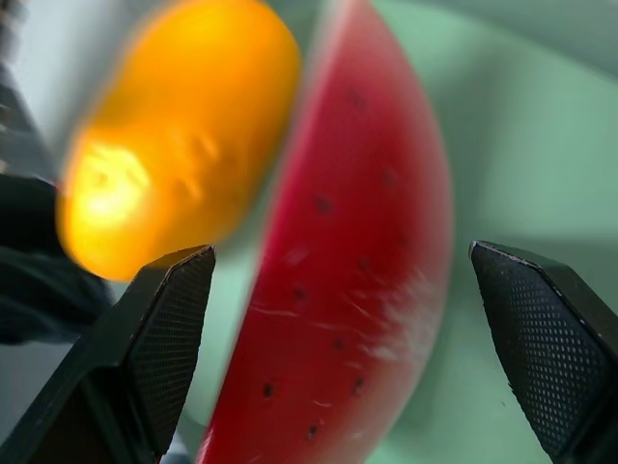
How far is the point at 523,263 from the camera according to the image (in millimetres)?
76

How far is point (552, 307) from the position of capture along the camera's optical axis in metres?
0.067

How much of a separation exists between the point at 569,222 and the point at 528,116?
0.102 feet

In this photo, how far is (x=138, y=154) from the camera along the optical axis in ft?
0.345

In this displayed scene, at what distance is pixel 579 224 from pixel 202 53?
0.363 ft

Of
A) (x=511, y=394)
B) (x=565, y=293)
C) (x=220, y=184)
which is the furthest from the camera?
(x=220, y=184)

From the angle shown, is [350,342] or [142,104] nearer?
[350,342]

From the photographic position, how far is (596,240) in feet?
0.310

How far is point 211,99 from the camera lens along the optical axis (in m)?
0.107

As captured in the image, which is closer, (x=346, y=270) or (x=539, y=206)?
(x=346, y=270)

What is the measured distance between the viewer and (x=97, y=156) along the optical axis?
10.9cm

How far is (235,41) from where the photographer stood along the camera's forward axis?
108 mm

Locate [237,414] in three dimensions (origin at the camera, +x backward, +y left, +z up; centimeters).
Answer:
(-6.4, 1.1, -3.1)

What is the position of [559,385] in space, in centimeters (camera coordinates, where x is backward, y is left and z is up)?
(-6.6, -4.5, -2.7)

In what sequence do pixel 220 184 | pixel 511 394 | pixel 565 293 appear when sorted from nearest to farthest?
1. pixel 565 293
2. pixel 511 394
3. pixel 220 184

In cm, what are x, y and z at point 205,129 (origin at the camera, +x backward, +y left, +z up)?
(-10.6, 2.8, 2.9)

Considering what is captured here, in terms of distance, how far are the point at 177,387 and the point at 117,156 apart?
67 millimetres

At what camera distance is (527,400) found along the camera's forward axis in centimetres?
7.4

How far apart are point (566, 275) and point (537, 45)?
0.238 ft

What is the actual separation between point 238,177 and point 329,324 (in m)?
0.061

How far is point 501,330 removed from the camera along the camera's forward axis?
0.273 ft

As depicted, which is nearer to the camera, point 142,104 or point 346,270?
point 346,270

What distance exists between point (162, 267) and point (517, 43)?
0.114 meters
